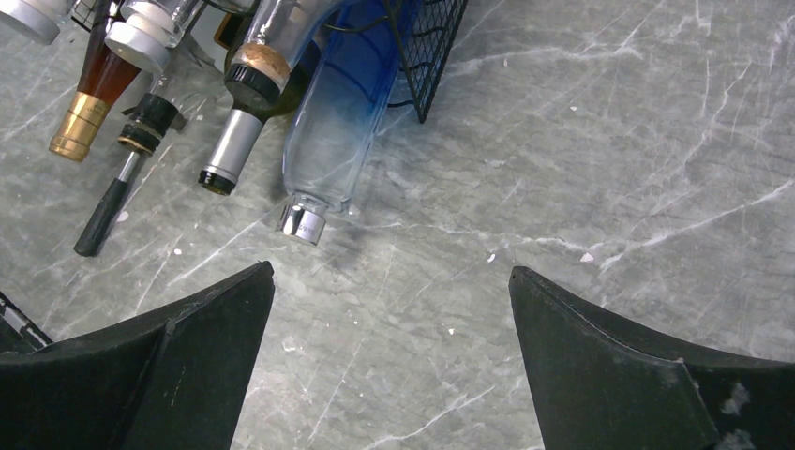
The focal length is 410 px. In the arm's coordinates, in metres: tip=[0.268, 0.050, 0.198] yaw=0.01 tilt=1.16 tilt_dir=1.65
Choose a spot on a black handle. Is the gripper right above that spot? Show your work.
Black handle: at (95, 232)
Spot straight below the gripper: (437, 312)
Error right in the picture ~ -0.333 m
Error up in the picture ~ 0.080 m
Picture right, in the arm's axes = (cos(yaw), sin(yaw)) = (cos(0.01), sin(0.01)) = (1.000, 0.010)
Picture up, in the arm's axes = (-sin(yaw), cos(yaw)) = (-0.010, 1.000)
Move = error right * picture right + error up * picture up = -0.333 * (1.000, 0.010) + 0.080 * (-0.010, 1.000) = (-0.334, 0.077) m
New position = tip + move = (0.268, 0.050) + (-0.334, 0.077) = (-0.066, 0.127) m
Distance to move = sqrt((-0.334)**2 + 0.077**2) = 0.343 m
Lined up (within 0.02 m)? 0.343 >= 0.02, so no
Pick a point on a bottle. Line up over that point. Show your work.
Bottle: at (340, 112)
Spot straight below the gripper: (437, 312)
Error right in the picture ~ -0.066 m
Error up in the picture ~ 0.151 m
Picture right, in the arm's axes = (cos(yaw), sin(yaw)) = (cos(0.01), sin(0.01)) = (1.000, 0.010)
Picture up, in the arm's axes = (-sin(yaw), cos(yaw)) = (-0.010, 1.000)
Move = error right * picture right + error up * picture up = -0.066 * (1.000, 0.010) + 0.151 * (-0.010, 1.000) = (-0.068, 0.150) m
New position = tip + move = (0.268, 0.050) + (-0.068, 0.150) = (0.200, 0.200) m
Distance to move = sqrt((-0.068)**2 + 0.150**2) = 0.165 m
Lined up already (within 0.02 m)? 0.165 >= 0.02, so no
